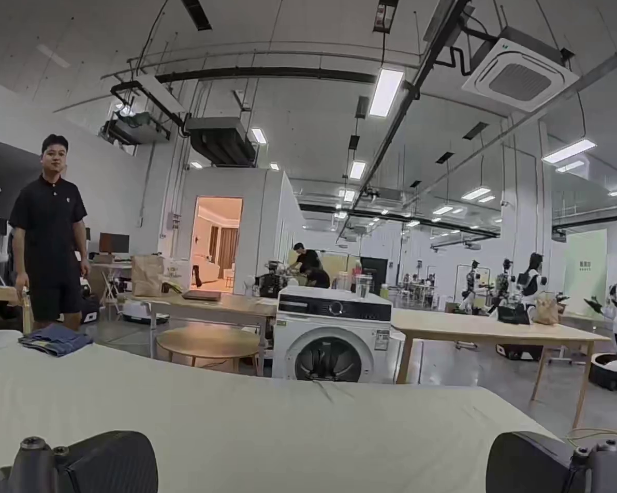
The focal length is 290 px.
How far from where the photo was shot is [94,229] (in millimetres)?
4608

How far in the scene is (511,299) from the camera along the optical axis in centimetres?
428.3

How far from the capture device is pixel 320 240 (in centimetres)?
836.7

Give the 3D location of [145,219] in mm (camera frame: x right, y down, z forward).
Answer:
(-3505, -673, 5767)

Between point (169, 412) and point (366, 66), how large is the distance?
5584 millimetres

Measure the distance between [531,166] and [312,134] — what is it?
6.07 m

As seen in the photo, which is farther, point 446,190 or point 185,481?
point 446,190

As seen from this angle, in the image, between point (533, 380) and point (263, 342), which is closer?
point (263, 342)

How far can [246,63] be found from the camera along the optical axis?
5.00 metres

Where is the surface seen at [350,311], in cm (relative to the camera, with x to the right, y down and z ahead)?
(20.8, 31.7, 141.5)

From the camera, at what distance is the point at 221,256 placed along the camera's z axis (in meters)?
7.28

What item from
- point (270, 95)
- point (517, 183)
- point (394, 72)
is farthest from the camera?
point (270, 95)

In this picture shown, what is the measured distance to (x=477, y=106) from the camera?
5740mm

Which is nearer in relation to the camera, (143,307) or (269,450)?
(269,450)

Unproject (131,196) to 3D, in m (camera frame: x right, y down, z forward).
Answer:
(-3.817, -1.186, 5.653)

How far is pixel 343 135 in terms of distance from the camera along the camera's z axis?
8.49m

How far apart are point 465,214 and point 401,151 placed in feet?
9.13

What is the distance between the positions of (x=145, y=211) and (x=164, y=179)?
2.586ft

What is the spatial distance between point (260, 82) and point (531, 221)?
22.753 ft

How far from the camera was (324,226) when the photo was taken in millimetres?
8435

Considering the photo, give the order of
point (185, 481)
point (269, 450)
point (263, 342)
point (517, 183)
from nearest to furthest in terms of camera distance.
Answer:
point (185, 481)
point (269, 450)
point (263, 342)
point (517, 183)

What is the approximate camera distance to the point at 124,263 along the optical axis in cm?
455.0

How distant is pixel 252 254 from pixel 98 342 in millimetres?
4150
